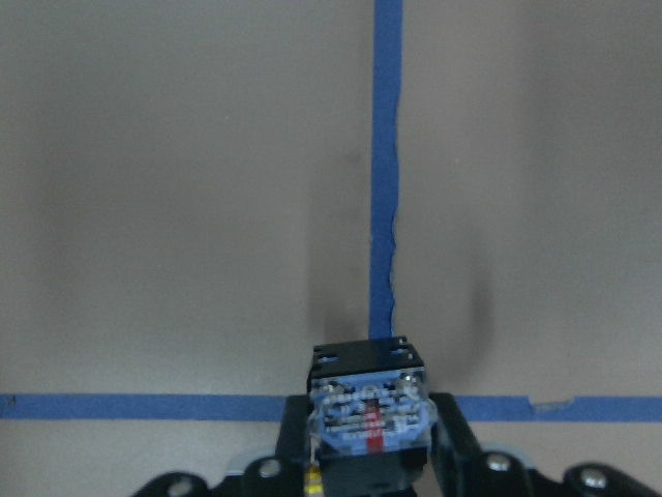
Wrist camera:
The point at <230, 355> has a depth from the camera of 180 mm.
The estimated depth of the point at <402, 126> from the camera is 171 mm.
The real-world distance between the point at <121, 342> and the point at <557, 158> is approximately 173 mm.
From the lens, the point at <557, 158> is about 171 mm away.
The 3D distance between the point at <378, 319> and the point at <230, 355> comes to 57 mm.
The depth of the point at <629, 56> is 167 mm.
